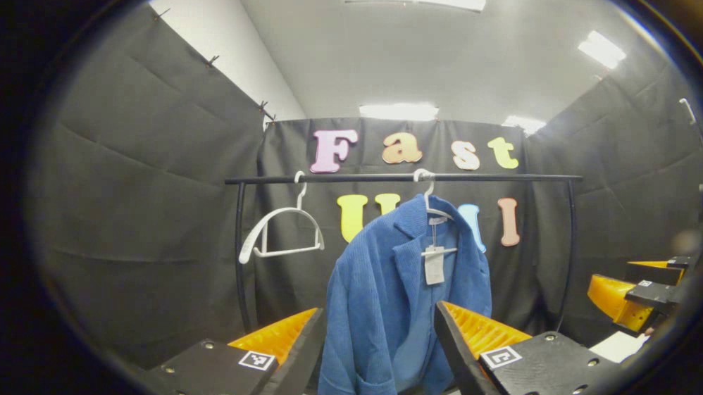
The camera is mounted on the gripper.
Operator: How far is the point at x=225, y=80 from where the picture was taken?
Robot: 1.06 metres
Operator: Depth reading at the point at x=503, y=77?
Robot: 1.76 metres
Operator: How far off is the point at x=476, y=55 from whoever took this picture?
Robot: 1.60 metres
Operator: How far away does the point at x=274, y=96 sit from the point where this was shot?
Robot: 2.02 metres
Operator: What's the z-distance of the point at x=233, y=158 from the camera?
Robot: 1.20 metres
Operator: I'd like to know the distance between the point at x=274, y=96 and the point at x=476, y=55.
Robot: 2.16 metres
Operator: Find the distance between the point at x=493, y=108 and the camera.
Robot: 2.37 metres
